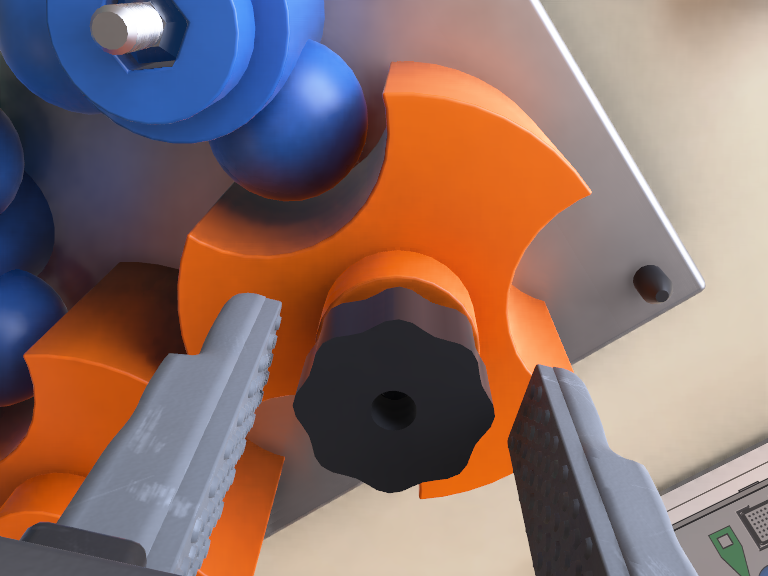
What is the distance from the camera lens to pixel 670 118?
0.845 ft

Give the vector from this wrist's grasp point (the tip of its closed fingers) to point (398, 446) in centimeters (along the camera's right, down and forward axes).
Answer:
(0.0, 1.3, -1.1)

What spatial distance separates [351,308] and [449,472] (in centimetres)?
3.7

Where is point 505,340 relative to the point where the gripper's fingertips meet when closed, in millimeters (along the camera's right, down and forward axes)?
(26, -5, 24)

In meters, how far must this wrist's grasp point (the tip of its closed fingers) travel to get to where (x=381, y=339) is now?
0.022

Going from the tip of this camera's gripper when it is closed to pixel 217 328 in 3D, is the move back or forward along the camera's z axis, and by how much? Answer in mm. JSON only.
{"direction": "back", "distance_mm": 22}

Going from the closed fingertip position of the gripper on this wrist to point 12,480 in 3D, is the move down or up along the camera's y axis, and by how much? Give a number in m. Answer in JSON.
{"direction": "down", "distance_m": 0.034}

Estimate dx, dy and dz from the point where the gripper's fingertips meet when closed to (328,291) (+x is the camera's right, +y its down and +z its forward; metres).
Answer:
(-0.016, -0.017, 0.020)

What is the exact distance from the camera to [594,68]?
25.2 cm

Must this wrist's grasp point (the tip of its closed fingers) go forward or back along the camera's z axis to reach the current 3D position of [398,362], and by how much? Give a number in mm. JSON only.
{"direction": "back", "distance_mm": 18}

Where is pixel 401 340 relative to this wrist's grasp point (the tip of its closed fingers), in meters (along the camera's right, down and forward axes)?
(0.000, -0.008, -0.020)

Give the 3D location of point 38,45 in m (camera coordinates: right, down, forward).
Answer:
(-0.078, -0.055, 0.165)

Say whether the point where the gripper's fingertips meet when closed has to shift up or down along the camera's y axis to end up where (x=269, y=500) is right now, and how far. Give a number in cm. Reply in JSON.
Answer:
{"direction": "down", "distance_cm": 5.4}

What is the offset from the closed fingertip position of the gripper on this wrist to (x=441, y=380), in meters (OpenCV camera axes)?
(0.008, -0.001, -0.017)

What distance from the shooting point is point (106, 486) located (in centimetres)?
8.7

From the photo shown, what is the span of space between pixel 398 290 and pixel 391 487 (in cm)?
3.9

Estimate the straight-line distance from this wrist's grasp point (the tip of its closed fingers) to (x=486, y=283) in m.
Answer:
0.033

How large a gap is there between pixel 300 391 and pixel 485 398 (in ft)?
0.113

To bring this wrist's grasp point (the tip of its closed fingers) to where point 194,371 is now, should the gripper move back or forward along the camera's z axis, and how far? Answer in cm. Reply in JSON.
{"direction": "back", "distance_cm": 3.8}

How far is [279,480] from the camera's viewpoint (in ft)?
0.901
